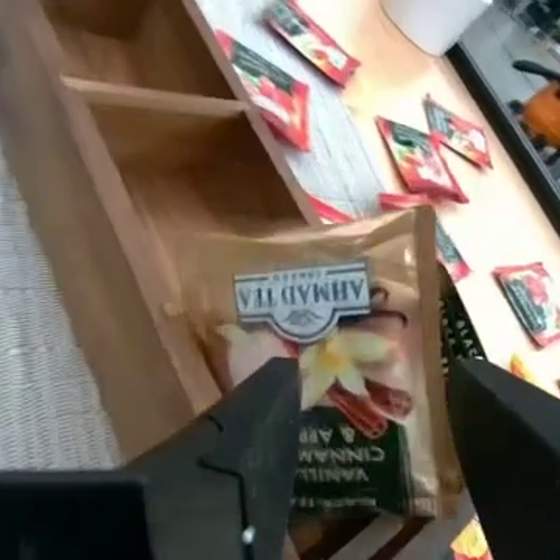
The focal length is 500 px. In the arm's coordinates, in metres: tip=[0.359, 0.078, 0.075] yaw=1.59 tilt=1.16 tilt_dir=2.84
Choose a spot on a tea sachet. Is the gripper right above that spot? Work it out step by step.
Tea sachet: at (324, 366)
Where the gripper would land: (358, 378)
Error right in the image ≈ -0.005 m
Error up in the image ≈ 0.005 m
Image right, in the arm's axes = (cos(yaw), sin(yaw)) = (cos(1.59), sin(1.59)) = (-0.019, 1.000)
Image up, in the arm's axes = (-sin(yaw), cos(yaw)) = (-1.000, -0.019)
Move = error right × image right + error up × image up = -0.005 × (-0.019, 1.000) + 0.005 × (-1.000, -0.019) = (-0.005, -0.005) m
Goal = tip + move = (0.359, 0.078) + (-0.005, -0.005) = (0.354, 0.073) m
Length of the move = √((-0.005)² + (-0.005)²) = 0.007 m
Lined up (within 0.02 m)? 0.007 < 0.02, so yes
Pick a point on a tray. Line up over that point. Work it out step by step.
Tray: at (122, 203)
Where the gripper would land: (358, 378)
Error right in the image ≈ -0.057 m
Error up in the image ≈ 0.047 m
Image right, in the arm's axes = (cos(yaw), sin(yaw)) = (cos(1.59), sin(1.59)) = (-0.019, 1.000)
Image up, in the arm's axes = (-sin(yaw), cos(yaw)) = (-1.000, -0.019)
Move = error right × image right + error up × image up = -0.057 × (-0.019, 1.000) + 0.047 × (-1.000, -0.019) = (-0.046, -0.058) m
Goal = tip + move = (0.359, 0.078) + (-0.046, -0.058) = (0.313, 0.020) m
Length of the move = √((-0.046)² + (-0.058)²) = 0.074 m
Lined up before the move (within 0.02 m)? 0.074 ≥ 0.02, so no
